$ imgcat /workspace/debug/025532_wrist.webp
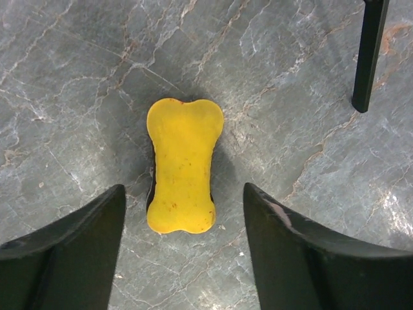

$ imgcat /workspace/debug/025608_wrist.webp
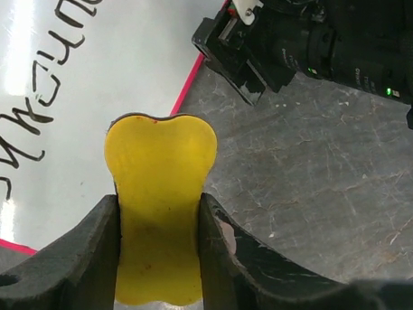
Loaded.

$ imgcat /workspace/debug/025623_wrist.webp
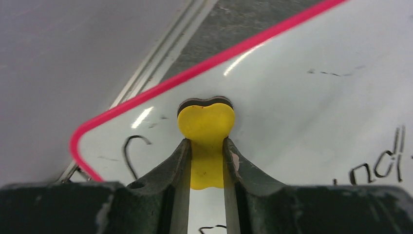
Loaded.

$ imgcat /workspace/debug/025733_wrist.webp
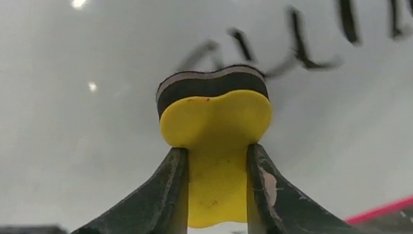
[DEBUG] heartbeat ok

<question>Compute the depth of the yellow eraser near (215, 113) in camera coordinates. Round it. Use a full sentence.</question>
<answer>The camera is separated from the yellow eraser near (215, 113) by 0.13 meters.</answer>
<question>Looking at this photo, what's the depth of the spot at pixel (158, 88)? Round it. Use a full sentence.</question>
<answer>The distance from the camera to the spot at pixel (158, 88) is 0.15 meters.</answer>
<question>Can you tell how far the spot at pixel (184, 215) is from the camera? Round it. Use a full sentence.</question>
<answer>In this image, the depth of the spot at pixel (184, 215) is roughly 0.12 meters.</answer>
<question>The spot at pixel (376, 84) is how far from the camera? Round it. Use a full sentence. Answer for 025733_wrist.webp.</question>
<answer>From where the picture was taken, the spot at pixel (376, 84) is about 0.16 meters away.</answer>
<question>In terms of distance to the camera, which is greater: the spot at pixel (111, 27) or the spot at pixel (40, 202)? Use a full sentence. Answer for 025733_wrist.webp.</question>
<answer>Of the spot at pixel (111, 27) and the spot at pixel (40, 202), the camera is farther from the spot at pixel (40, 202).</answer>
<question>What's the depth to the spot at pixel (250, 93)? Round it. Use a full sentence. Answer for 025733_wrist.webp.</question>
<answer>The spot at pixel (250, 93) appears at a camera distance of 0.13 meters.</answer>
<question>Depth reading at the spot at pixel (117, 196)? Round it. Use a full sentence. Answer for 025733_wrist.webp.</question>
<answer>The z-distance from the camera to the spot at pixel (117, 196) is 0.19 meters.</answer>
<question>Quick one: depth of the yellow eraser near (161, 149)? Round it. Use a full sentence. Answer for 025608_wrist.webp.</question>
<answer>From where the picture was taken, the yellow eraser near (161, 149) is about 0.13 meters away.</answer>
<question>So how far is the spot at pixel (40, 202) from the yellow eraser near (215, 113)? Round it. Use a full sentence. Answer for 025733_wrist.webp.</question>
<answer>From the spot at pixel (40, 202) to the yellow eraser near (215, 113) it is 0.10 meters.</answer>
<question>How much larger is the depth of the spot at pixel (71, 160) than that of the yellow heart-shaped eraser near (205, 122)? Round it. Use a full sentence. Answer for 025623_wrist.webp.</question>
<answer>The range offset of the spot at pixel (71, 160) beyond the yellow heart-shaped eraser near (205, 122) is 0.30 meters.</answer>
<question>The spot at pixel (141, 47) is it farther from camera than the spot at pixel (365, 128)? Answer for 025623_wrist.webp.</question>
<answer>yes</answer>
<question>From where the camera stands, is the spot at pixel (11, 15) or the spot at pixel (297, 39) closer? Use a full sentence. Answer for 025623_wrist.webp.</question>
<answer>Of the spot at pixel (11, 15) and the spot at pixel (297, 39), the lower depth value goes to the spot at pixel (297, 39).</answer>
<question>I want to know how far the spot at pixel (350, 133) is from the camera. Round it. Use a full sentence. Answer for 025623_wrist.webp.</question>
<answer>In camera coordinates, the spot at pixel (350, 133) has a depth of 0.18 meters.</answer>
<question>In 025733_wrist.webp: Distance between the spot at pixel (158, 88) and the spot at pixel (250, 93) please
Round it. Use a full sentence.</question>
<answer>The direct distance between the spot at pixel (158, 88) and the spot at pixel (250, 93) works out to 0.04 meters.</answer>
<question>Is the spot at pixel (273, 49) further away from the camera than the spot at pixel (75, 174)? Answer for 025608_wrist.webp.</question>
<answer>no</answer>
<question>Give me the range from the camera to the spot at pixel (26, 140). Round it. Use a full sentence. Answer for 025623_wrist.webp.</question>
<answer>The spot at pixel (26, 140) appears at a camera distance of 0.32 meters.</answer>
